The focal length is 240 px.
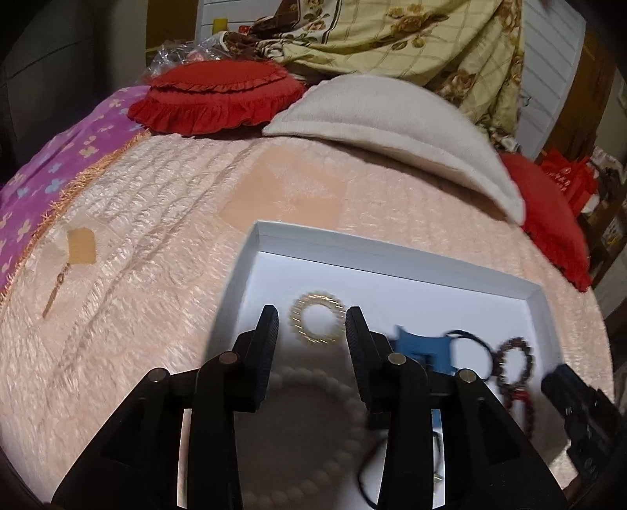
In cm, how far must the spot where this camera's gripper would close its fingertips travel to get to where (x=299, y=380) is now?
4.2

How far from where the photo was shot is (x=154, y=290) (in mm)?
146

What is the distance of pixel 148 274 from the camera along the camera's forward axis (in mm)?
151

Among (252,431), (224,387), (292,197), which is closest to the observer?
(224,387)

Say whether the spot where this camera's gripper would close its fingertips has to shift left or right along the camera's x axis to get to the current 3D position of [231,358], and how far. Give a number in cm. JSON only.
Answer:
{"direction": "left", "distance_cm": 2.7}

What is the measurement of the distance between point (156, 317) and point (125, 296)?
0.109ft

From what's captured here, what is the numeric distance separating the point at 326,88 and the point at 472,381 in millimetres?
397

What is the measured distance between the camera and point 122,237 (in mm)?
177

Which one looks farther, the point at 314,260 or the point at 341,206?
the point at 341,206

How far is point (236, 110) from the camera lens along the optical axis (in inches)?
11.12

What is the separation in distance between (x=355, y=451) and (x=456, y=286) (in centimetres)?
17.2

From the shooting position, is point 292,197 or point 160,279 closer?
point 160,279

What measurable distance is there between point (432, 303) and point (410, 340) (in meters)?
0.071

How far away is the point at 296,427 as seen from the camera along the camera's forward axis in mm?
118

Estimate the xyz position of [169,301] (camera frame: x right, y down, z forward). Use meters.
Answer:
(-0.099, 0.031, 0.147)

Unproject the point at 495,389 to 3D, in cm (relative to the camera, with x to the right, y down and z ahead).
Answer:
(16.4, 11.7, 14.2)

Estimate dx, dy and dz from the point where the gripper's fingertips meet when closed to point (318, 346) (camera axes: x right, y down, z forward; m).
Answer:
(0.006, 0.025, 0.023)

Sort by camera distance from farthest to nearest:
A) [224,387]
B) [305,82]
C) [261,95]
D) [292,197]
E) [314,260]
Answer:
[305,82] → [261,95] → [292,197] → [314,260] → [224,387]

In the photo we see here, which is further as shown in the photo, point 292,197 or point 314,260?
point 292,197

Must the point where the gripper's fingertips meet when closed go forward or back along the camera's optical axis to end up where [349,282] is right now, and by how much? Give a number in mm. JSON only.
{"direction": "forward", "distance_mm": 59}

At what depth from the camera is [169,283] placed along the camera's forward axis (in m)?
0.153

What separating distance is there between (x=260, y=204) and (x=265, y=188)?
0.87 inches

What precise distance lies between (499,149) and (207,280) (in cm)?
108.3

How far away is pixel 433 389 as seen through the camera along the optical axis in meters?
0.066

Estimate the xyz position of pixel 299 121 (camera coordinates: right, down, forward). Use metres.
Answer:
(-0.015, -0.187, 0.297)

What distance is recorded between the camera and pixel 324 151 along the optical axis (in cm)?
30.3

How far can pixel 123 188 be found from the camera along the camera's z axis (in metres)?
0.216
